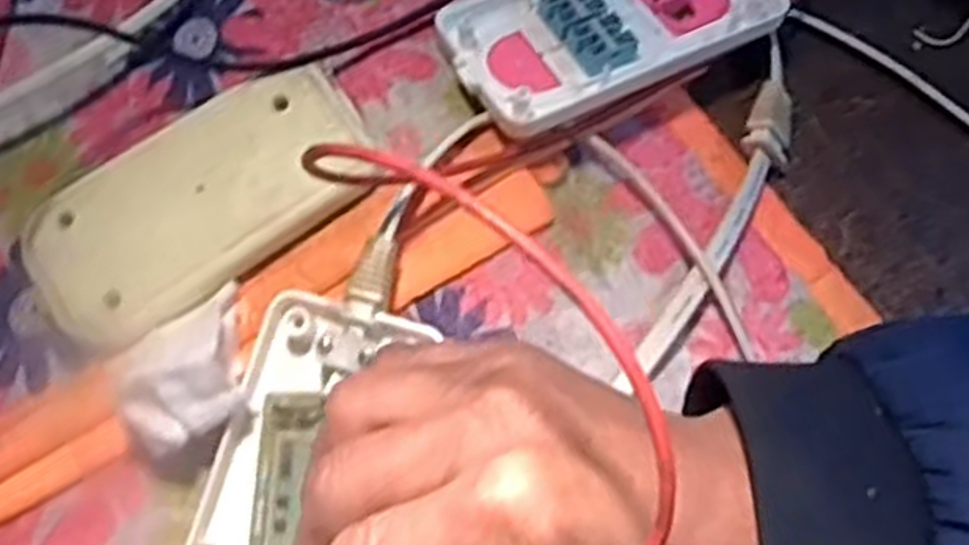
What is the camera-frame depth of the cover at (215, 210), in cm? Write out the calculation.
Edge pixels: (39, 303), (358, 112)
True size across the line of sight ≈ 12.3 cm
Apparent size = √((358 - 39)² + (303 - 112)²) = 372 px
Focal length ≈ 1040 px
Distance from the camera = focal length × true size / apparent size = 1040 × 12.3 / 372 = 34.4 cm
